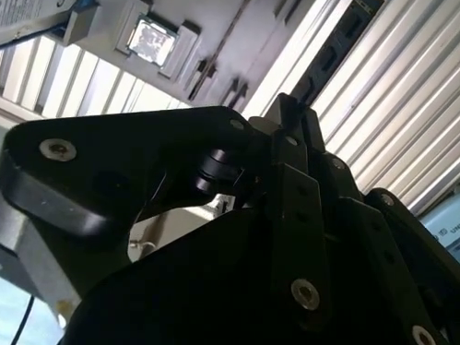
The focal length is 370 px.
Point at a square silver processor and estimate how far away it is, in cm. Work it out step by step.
Location: (151, 43)
Opposite edges: (132, 32), (170, 51)
Span in pixels = sqrt((170 - 132)^2 + (51 - 32)^2) = 42 px
Physical span ≈ 3.6 cm
Depth = focal length * physical span / span in pixels = 370 * 3.6 / 42 = 31.7 cm
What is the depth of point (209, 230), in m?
0.08
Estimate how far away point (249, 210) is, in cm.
8.7
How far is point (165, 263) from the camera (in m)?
0.07
